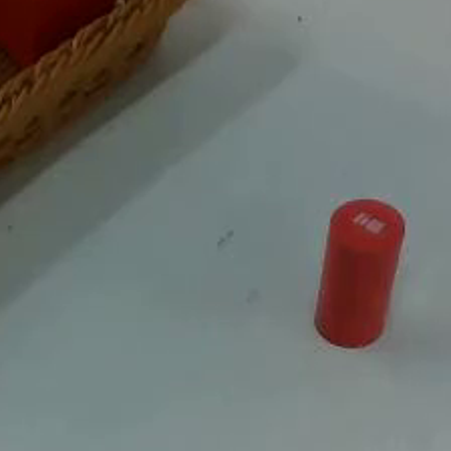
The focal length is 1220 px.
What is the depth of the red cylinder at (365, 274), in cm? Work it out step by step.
Actual size ~ 2.8 cm
Edges: (322, 267), (393, 279)
Size in pixels = sqrt((393 - 322)**2 + (279 - 267)**2) = 72 px
Depth = focal length * actual size / size in pixels = 1220 * 2.8 / 72 = 47.4 cm
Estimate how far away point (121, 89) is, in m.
0.64
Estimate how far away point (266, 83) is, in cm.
63.4
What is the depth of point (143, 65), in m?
0.65
